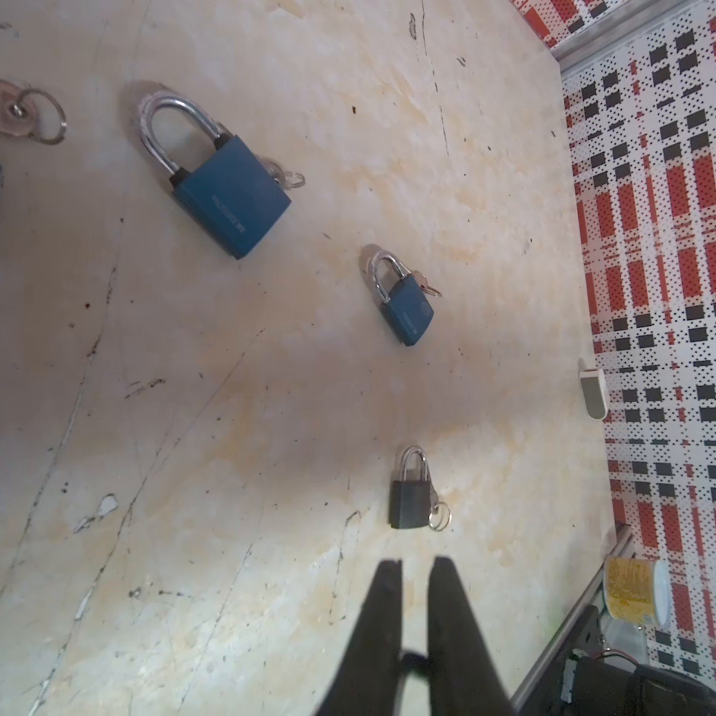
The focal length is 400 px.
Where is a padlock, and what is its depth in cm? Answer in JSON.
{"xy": [232, 197], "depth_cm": 19.4}
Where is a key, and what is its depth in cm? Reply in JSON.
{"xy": [2, 102], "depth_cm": 14.7}
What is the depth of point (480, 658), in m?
0.064
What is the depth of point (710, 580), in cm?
60.0
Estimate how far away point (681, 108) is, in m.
0.592
